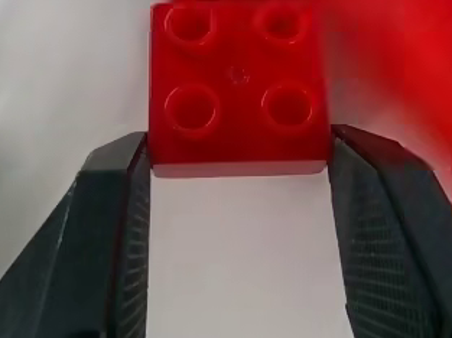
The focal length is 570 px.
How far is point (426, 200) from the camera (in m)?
0.070
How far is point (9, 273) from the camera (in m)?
0.065
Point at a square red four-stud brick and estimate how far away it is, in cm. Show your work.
Location: (238, 87)
Endpoints: (150, 88), (325, 88)
Size in the image = 325 − 150 = 175 px
Real size ≈ 3.0 cm
Distance = focal length × real size / size in the image = 570 × 3.0 / 175 = 9.8 cm
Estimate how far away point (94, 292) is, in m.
0.061
